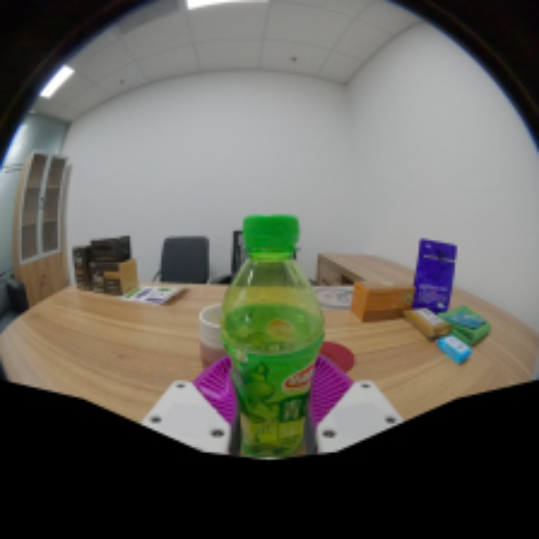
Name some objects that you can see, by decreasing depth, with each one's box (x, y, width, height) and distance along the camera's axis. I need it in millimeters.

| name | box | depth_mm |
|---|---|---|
| black office chair | [154, 236, 55, 48] | 1402 |
| black box | [91, 236, 41, 26] | 457 |
| purple bag | [411, 238, 46, 75] | 419 |
| orange box | [351, 282, 65, 40] | 407 |
| red round coaster | [320, 342, 36, 31] | 308 |
| white cup | [200, 303, 26, 65] | 281 |

